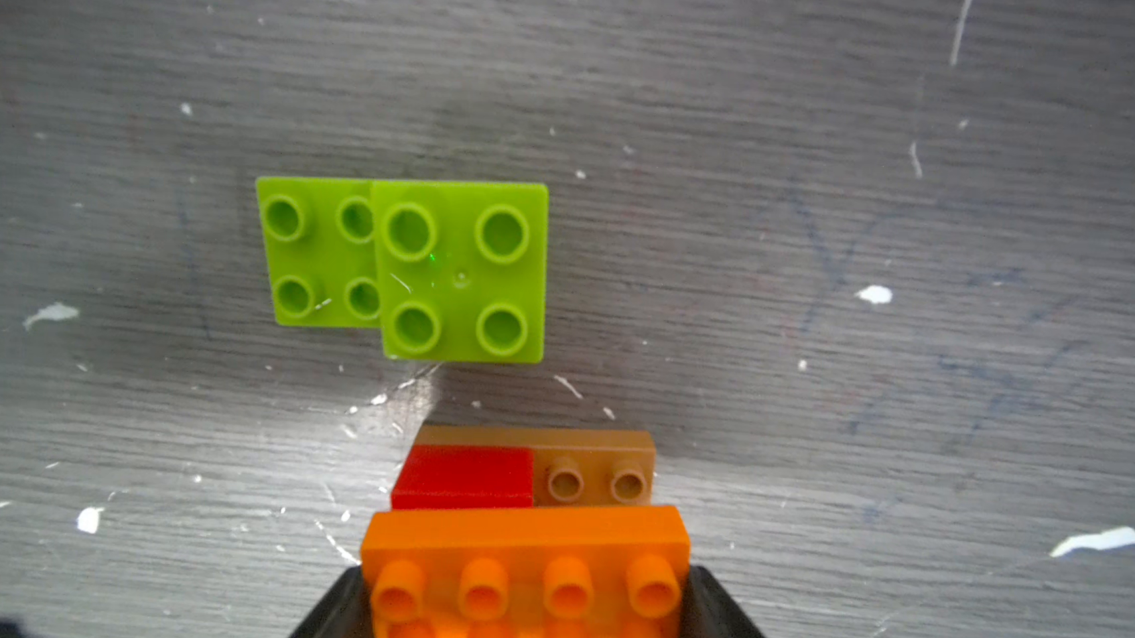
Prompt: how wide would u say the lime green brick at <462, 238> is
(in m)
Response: 0.029

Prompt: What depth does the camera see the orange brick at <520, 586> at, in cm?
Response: 8.3

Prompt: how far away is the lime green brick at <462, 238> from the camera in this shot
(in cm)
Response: 7.7

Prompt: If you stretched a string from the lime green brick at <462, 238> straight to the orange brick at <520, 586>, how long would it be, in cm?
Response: 6.0

